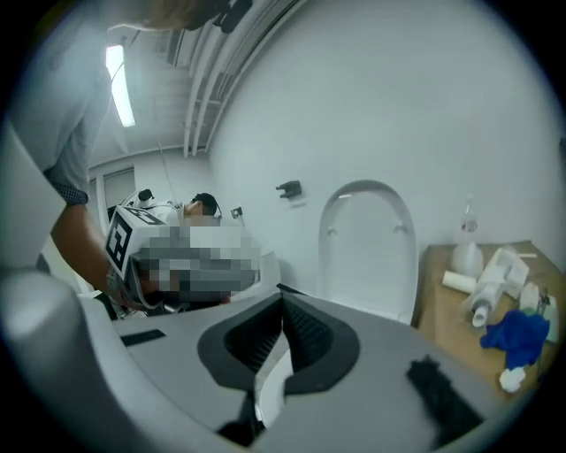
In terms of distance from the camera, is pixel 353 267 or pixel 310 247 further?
pixel 310 247

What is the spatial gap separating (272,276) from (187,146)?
2.462m

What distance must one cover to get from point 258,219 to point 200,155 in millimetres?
2031

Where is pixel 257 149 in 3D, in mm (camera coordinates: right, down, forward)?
(-255, -728, 1141)

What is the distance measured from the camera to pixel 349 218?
0.486 m

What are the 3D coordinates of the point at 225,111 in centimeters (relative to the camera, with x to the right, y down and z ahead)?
(-82.7, -158.3, 141.7)

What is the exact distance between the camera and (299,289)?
4.092 ft

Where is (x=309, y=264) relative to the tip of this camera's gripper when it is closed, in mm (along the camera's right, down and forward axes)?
(206, 266, 959)

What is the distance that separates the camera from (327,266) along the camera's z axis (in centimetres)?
55.7

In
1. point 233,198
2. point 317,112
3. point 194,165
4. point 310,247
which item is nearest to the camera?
point 317,112

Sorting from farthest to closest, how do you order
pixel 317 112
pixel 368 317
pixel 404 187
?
pixel 317 112
pixel 404 187
pixel 368 317

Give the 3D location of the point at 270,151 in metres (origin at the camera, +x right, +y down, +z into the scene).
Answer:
(-0.125, -0.631, 1.038)

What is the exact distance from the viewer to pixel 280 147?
3.083ft

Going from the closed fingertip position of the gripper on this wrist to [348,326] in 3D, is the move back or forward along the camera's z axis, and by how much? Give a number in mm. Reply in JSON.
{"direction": "back", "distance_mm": 49}

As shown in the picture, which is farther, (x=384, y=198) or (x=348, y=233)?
(x=348, y=233)

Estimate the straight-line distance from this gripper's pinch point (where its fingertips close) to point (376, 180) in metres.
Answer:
0.456

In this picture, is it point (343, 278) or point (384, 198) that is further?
point (343, 278)

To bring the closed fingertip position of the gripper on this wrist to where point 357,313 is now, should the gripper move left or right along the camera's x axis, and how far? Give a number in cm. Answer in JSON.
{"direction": "right", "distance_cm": 5.3}

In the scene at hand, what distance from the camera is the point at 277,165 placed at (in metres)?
1.023

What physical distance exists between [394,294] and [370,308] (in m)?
0.119

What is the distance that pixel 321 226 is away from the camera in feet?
1.771

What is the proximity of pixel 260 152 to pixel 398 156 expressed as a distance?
1061 millimetres

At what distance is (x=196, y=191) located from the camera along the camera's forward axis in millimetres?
2133

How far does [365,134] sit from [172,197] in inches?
107.48

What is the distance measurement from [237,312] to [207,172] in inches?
111.23

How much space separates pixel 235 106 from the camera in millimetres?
1218

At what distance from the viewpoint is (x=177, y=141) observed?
1.782 m
